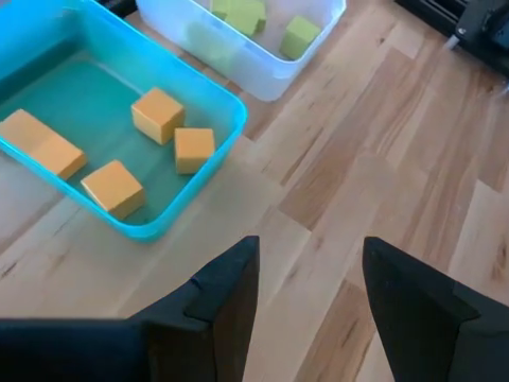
Measured from the fingertips, the light green cube at pixel <302, 32> is 31.8 cm away.
To center the teal bin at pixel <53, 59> on the tool axis, the gripper moves 21.4 cm to the left and 6.4 cm up.
Compared with the fingertips, the orange block at pixel <22, 131> sits off to the side by 21.0 cm to the left.
Depth-wise, along the approach, the teal bin lies in front of the fingers by 22.2 cm.
Looking through the wrist camera, the vertical separation between the gripper's forward line and the orange block at pixel <22, 131> is 1.2 cm up.
